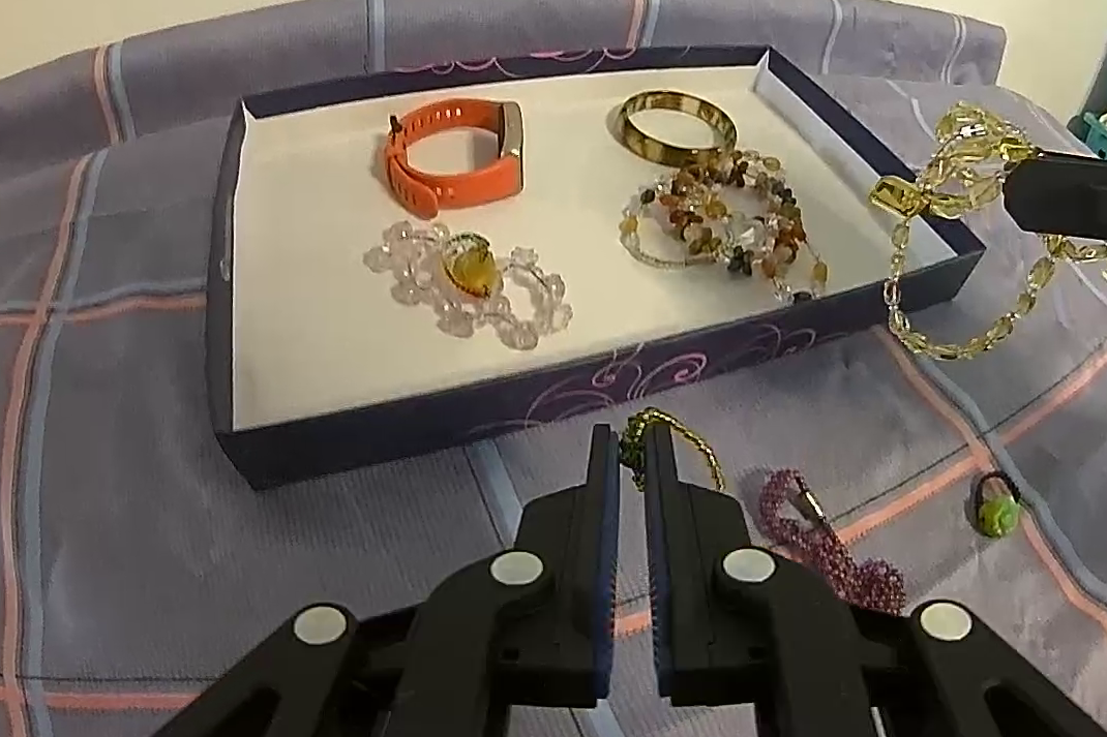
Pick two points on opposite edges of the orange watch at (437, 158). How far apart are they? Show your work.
Real size ≈ 6.0 cm
Edge pixels: (385, 173), (523, 136)
Size in the image = √((523 − 385)² + (173 − 136)²) = 143 px
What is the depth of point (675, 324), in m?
0.233
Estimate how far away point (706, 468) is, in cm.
19.2
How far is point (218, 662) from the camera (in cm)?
12.1
